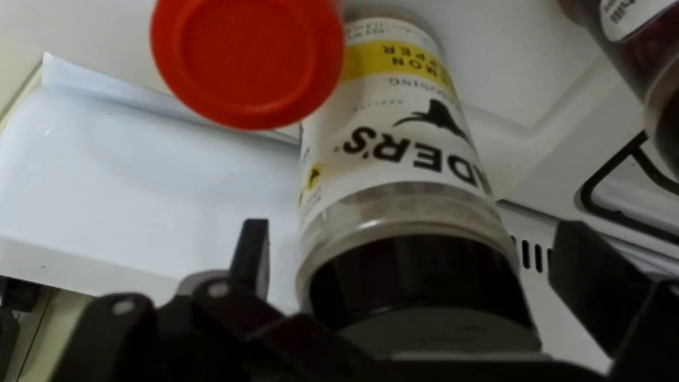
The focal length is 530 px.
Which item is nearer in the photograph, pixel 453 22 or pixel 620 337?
pixel 620 337

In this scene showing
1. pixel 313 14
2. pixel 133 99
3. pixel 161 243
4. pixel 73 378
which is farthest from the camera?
pixel 133 99

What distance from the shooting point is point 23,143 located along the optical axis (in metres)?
0.26

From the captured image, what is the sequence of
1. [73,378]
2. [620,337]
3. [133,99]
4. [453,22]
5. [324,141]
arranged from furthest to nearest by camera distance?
1. [133,99]
2. [453,22]
3. [324,141]
4. [620,337]
5. [73,378]

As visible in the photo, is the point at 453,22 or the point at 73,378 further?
the point at 453,22

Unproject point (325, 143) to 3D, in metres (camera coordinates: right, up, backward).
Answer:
(-0.005, 0.016, -0.176)

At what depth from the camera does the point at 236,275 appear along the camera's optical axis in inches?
4.83

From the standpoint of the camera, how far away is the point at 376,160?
0.522ft

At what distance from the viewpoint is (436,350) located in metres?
0.14

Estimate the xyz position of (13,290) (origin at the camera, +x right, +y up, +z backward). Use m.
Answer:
(-0.166, -0.051, -0.258)

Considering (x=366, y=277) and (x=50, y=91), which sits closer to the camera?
(x=366, y=277)

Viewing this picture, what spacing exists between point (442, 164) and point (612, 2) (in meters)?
0.09

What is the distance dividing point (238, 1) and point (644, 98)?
0.423 feet

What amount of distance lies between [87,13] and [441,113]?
161 mm

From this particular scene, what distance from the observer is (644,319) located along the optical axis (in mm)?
101

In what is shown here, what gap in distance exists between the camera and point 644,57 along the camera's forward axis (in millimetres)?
165

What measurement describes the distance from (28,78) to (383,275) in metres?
0.40

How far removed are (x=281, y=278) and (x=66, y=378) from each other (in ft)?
0.67

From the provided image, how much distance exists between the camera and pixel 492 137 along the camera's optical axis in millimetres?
283

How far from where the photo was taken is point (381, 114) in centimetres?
17.2

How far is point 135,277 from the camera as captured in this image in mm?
261

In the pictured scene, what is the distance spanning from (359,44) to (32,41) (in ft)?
0.50

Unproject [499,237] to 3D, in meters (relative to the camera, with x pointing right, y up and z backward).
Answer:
(0.044, -0.013, -0.149)
